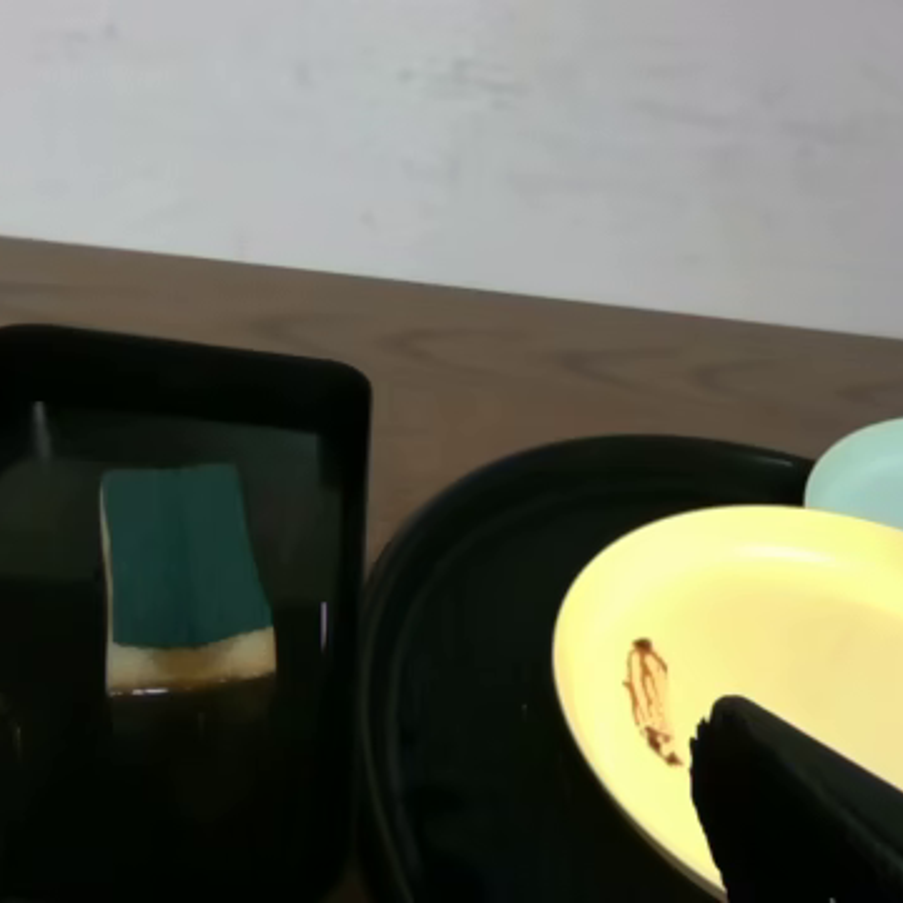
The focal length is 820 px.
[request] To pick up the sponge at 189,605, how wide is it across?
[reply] I'd estimate 2.0 in.
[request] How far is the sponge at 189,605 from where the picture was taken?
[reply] Maybe 10.8 in.
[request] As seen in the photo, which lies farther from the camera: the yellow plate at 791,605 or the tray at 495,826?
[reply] It would be the yellow plate.
